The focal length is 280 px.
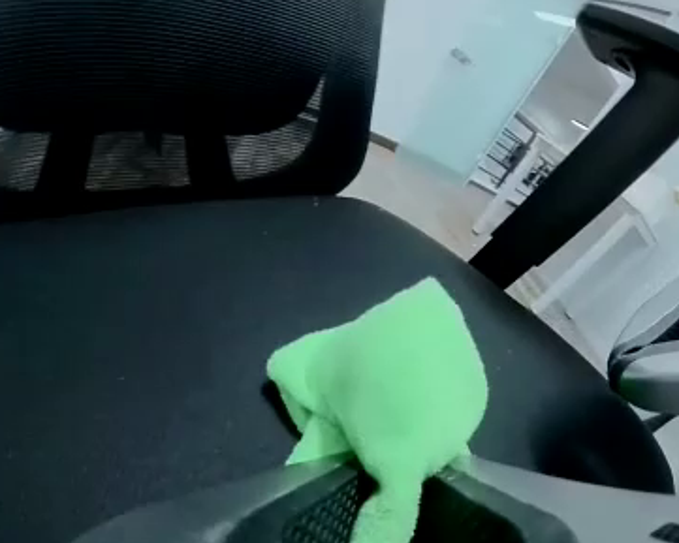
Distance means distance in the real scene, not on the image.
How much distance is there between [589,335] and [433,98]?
235.4cm

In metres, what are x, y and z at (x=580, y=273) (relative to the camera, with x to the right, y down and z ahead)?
(1.224, -0.030, 1.147)

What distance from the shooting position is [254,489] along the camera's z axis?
6.4cm

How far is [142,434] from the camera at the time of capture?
0.086 metres

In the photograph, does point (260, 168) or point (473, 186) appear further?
point (473, 186)

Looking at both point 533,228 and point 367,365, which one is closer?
point 367,365

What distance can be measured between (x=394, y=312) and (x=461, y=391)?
40mm

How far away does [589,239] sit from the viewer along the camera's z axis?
1500 millimetres

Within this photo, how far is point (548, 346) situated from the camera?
0.165 metres

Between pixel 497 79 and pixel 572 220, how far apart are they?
2987 millimetres

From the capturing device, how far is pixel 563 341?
173 millimetres

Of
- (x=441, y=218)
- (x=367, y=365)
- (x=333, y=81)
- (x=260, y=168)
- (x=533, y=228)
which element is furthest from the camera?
(x=441, y=218)

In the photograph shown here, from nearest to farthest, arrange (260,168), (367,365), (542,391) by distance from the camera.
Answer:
(367,365), (542,391), (260,168)

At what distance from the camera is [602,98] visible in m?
2.273

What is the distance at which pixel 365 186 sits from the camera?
1.759m

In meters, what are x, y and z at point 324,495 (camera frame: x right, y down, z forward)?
(-0.007, 0.064, 0.068)

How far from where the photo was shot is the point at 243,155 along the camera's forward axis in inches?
12.75

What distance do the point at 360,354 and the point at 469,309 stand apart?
113 millimetres

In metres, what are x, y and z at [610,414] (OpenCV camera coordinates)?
(0.177, 0.091, 0.119)

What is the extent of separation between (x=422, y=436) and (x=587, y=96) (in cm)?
416.1

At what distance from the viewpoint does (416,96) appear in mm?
2317

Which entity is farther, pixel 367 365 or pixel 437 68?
pixel 437 68

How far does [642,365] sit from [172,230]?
0.886 feet
